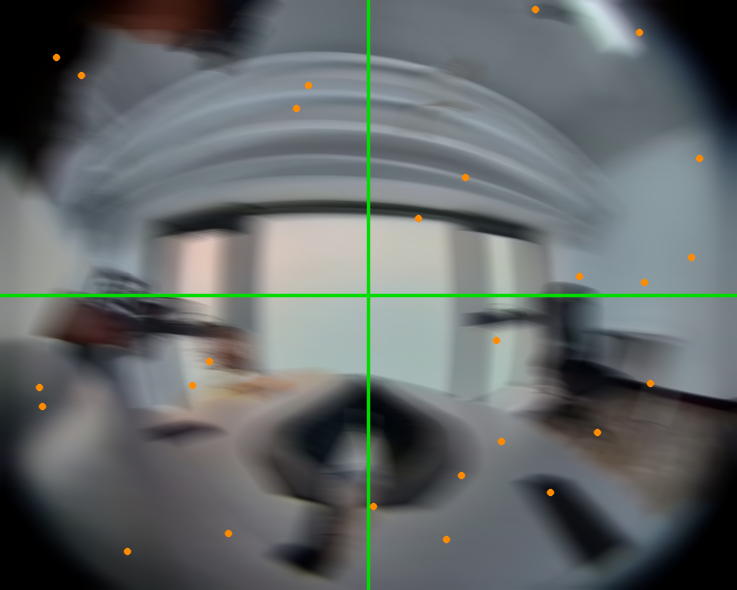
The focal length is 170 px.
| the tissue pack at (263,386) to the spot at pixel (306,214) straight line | 44.0 in |
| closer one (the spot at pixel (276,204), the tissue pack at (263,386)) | the tissue pack at (263,386) |
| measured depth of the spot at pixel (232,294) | 38.5 in |
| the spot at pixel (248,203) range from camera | 39.1 in |
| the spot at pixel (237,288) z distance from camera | 38.7 in |
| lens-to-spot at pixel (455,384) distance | 49.8 in |
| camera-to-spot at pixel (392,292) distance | 47.5 in |
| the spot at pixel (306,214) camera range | 44.9 in |
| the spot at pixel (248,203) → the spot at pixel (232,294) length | 25.2 in |
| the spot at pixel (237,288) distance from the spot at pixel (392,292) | 41.3 in |
